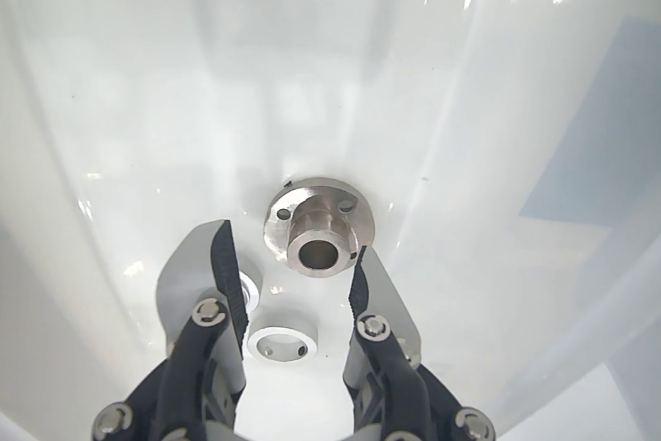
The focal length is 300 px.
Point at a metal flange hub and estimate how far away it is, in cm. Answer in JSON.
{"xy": [316, 229], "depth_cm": 13.0}
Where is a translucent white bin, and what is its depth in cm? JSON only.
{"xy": [90, 74], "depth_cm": 11.8}
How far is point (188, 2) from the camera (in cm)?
10.2
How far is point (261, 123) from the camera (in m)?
0.128
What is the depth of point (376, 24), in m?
0.104
